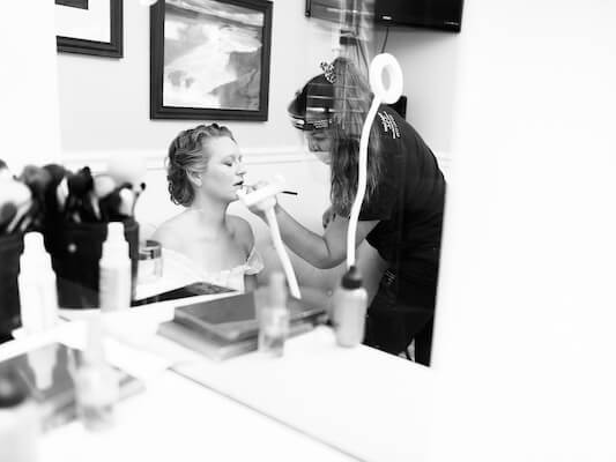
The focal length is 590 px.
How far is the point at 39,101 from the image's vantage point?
112 cm

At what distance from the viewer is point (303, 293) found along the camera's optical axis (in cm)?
91

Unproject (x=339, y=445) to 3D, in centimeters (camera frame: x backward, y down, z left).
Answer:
(-77, 28, -4)

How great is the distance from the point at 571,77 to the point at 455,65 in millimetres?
141

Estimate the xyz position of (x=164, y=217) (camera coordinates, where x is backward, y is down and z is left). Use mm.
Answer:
(-1033, -23, 248)

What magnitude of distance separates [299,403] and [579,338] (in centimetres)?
38

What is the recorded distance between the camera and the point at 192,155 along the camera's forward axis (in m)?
1.02

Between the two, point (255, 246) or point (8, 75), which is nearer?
point (255, 246)

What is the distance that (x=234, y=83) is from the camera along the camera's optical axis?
101cm

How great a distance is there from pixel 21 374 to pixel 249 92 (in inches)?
21.8

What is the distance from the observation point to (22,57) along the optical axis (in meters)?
1.15

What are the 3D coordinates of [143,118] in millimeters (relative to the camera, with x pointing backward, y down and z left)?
(-998, -188, 274)

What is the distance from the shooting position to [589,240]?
0.58m

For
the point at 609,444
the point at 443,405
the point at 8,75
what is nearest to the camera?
the point at 609,444

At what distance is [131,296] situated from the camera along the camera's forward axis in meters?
1.03

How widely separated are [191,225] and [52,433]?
1.31 ft

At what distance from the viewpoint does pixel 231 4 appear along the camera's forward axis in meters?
0.99

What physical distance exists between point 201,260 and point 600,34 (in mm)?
713

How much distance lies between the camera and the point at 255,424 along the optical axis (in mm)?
807

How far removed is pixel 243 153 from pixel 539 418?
0.62 metres

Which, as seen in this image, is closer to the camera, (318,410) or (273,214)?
(318,410)

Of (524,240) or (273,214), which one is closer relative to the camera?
(524,240)

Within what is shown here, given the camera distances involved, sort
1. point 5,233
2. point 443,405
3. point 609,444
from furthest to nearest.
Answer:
point 5,233 > point 443,405 > point 609,444
